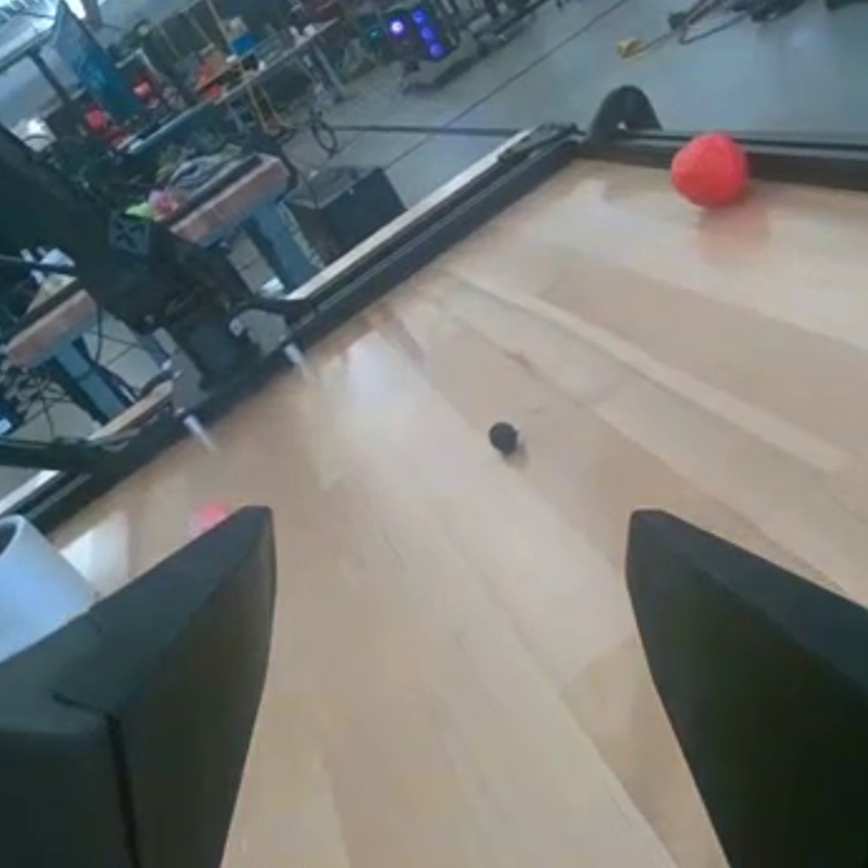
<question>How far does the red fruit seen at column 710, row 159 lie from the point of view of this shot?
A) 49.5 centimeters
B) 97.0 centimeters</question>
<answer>A</answer>
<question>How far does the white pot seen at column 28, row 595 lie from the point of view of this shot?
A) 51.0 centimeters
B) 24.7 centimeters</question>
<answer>A</answer>
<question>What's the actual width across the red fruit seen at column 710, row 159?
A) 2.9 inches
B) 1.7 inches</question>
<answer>B</answer>
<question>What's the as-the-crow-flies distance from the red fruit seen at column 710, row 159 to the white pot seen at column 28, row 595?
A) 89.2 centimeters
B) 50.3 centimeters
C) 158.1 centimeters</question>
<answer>B</answer>
